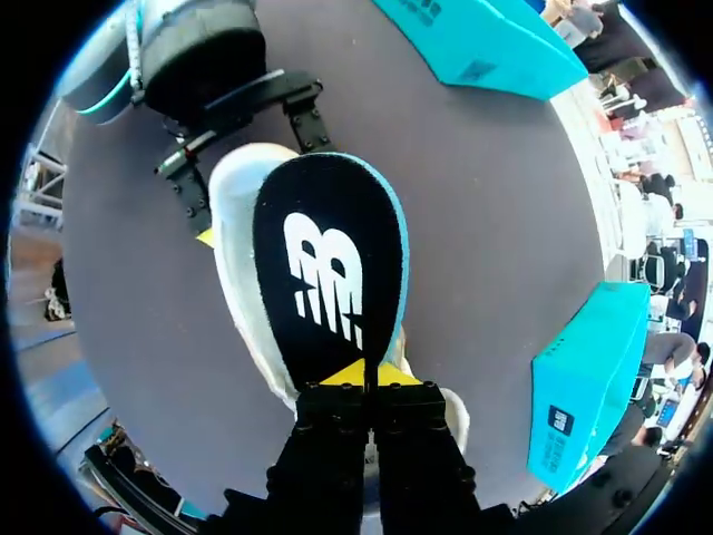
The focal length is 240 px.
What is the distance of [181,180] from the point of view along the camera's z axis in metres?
0.114

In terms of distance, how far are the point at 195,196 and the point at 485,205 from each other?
283 millimetres

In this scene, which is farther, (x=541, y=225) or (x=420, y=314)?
(x=541, y=225)

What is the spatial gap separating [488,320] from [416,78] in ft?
1.040

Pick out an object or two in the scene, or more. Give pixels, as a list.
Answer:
- black insole [329,269]

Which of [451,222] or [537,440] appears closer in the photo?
[451,222]

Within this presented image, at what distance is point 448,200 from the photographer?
0.761 ft

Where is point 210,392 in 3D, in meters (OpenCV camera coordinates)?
(-0.171, 0.126, 0.181)

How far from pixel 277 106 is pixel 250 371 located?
0.273 m

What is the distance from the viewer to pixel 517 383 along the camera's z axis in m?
0.272

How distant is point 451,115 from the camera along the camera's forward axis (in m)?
0.231

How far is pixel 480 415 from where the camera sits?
0.258m

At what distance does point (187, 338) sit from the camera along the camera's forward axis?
17.6 centimetres

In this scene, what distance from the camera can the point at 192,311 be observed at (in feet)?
0.582

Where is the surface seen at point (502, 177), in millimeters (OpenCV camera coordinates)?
(169, -124, 250)

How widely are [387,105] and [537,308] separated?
328mm

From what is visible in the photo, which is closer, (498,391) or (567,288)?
(498,391)

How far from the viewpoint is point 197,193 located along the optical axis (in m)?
0.122
